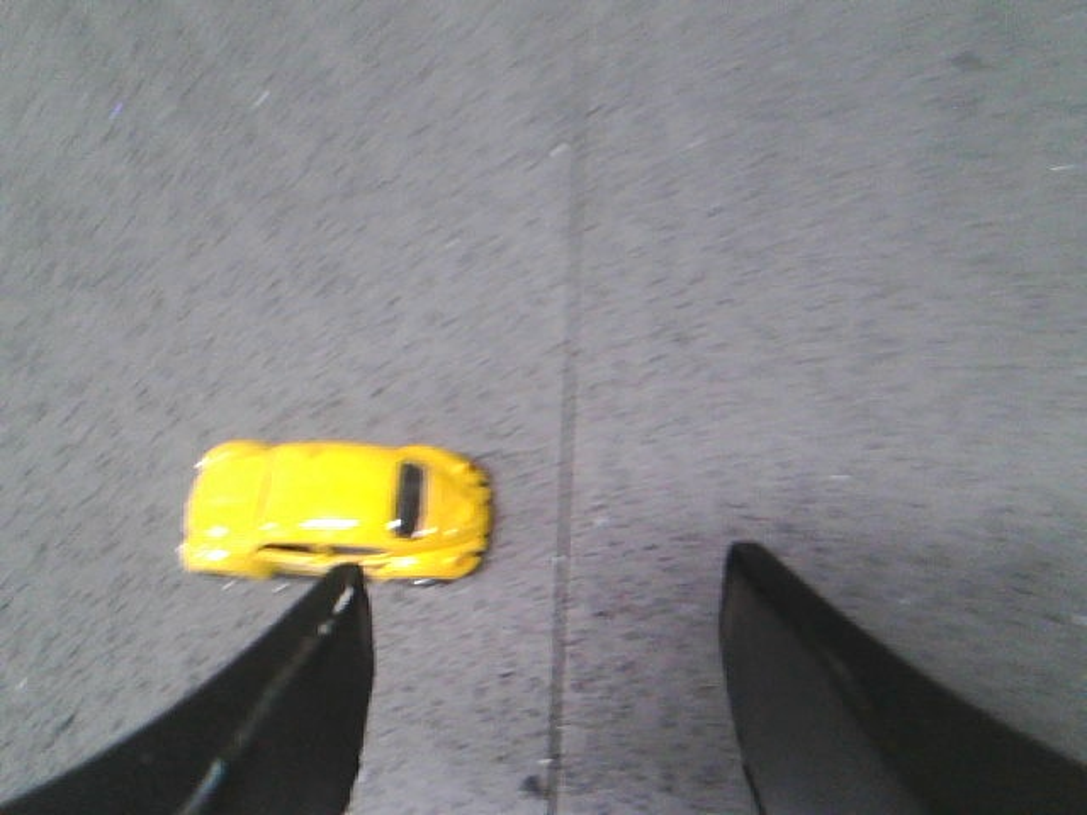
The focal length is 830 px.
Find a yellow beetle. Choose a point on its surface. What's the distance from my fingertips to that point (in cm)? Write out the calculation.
Where the fingertips would meet: pixel (559, 617), depth: about 11.7 cm
Yellow beetle: pixel (299, 508), depth: about 27.1 cm
Ahead = object depth - fingertip depth = 27.1 - 11.7 = 15.4 cm
Right of the fingertips: about -8.0 cm
Down from the fingertips: about 0.7 cm
Total distance = sqrt(ahead^2 + right^2 + down^2) = sqrt(15.4^2 + (-8.0)^2 + 0.7^2) = 17.4 cm
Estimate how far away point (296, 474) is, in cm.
27.6
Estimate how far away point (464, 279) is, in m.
0.346
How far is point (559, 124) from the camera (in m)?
0.377
